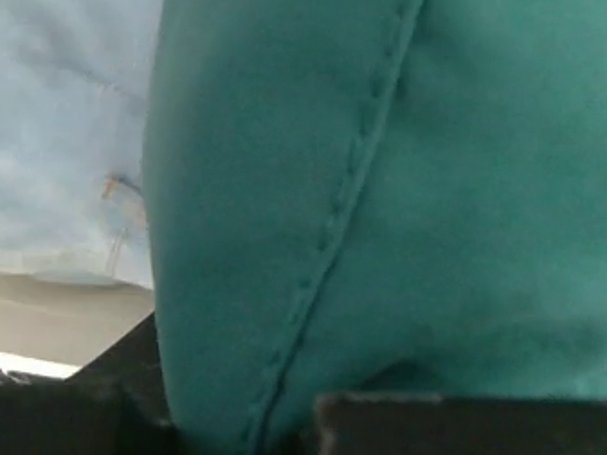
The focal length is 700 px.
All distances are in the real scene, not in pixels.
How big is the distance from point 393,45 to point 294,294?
0.093 feet

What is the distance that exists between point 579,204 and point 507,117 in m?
0.013

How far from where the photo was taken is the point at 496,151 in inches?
3.05

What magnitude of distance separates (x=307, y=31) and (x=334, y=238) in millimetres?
23

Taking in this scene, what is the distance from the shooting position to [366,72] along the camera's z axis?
75 millimetres

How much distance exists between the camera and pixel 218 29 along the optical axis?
0.263ft

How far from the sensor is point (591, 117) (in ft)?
0.253

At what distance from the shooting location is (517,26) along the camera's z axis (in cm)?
7.4

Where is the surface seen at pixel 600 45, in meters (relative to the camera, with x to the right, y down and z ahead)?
(0.031, -0.019, 0.075)

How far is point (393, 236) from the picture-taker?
0.252 feet

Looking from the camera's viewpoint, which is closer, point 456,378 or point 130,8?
point 456,378

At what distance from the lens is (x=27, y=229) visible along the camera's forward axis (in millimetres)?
329

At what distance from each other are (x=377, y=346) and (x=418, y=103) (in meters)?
0.027

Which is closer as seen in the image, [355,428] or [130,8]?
[355,428]

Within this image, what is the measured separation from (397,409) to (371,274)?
34mm

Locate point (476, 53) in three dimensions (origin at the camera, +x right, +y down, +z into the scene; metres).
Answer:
(0.018, -0.018, 0.074)

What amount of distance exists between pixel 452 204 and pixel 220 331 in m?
0.029

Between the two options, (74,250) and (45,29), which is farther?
(74,250)

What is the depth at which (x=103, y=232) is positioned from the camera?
1.082 ft

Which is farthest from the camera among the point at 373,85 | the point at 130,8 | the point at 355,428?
the point at 130,8

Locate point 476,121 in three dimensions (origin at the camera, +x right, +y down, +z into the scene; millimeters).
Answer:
(19, -12, 76)

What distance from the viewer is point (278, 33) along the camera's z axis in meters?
0.077

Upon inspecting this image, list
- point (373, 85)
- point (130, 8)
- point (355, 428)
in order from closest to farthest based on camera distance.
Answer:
point (355, 428), point (373, 85), point (130, 8)
